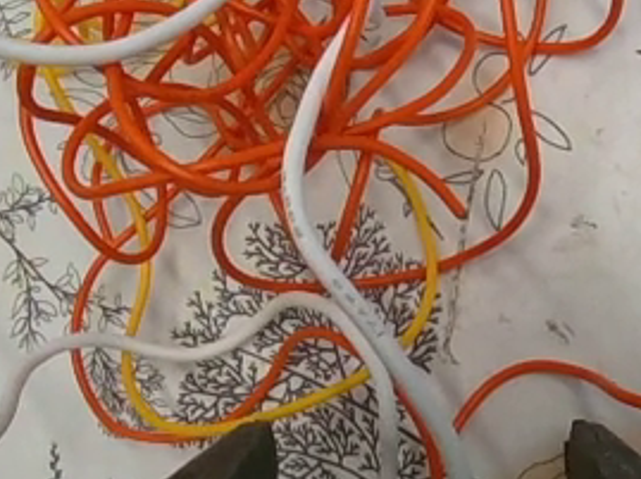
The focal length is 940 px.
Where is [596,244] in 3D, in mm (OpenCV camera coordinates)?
(46, 1, 153)

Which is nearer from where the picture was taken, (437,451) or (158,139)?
(437,451)

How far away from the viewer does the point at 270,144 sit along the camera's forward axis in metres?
0.171

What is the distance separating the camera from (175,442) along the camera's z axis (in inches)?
7.09

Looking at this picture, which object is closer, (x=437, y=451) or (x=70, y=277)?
(x=437, y=451)

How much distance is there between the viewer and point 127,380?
0.620 feet

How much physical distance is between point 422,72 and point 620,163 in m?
0.041

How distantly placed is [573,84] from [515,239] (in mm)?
28

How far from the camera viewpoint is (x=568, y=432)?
0.145 m

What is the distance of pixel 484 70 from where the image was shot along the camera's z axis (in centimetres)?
16.9

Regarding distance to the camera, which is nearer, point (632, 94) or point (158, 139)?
point (632, 94)

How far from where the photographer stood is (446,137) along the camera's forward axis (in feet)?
0.555

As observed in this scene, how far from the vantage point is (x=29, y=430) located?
0.654ft

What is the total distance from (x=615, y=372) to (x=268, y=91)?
0.084m

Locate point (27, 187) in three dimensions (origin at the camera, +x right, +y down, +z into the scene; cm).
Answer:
(-6.2, -1.1, 21.2)

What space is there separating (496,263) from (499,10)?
0.151ft

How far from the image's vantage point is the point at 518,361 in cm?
15.5

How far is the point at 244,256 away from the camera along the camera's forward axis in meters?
0.184

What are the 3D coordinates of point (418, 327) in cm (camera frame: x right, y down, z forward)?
(1.7, 1.5, 16.3)

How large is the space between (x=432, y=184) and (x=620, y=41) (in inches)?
1.58

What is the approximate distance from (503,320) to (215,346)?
0.054 m
